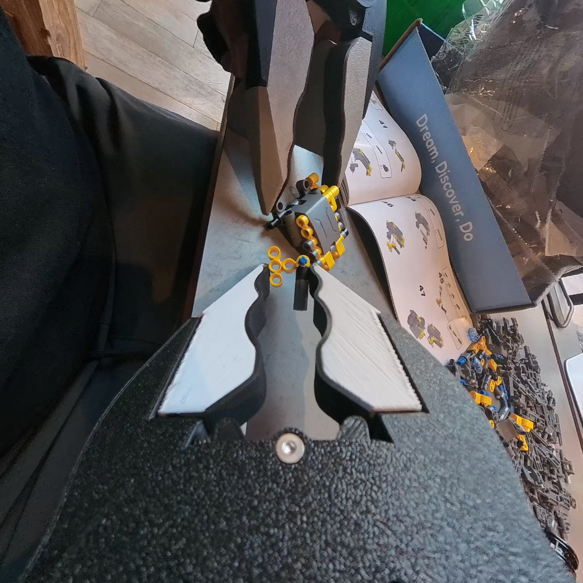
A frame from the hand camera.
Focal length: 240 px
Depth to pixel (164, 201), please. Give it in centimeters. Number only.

21.0

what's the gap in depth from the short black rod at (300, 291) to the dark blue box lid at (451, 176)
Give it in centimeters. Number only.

13.2

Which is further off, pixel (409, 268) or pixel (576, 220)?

pixel (576, 220)

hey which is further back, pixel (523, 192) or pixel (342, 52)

pixel (523, 192)

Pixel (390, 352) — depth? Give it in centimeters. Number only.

8.0

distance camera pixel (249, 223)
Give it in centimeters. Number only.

16.1

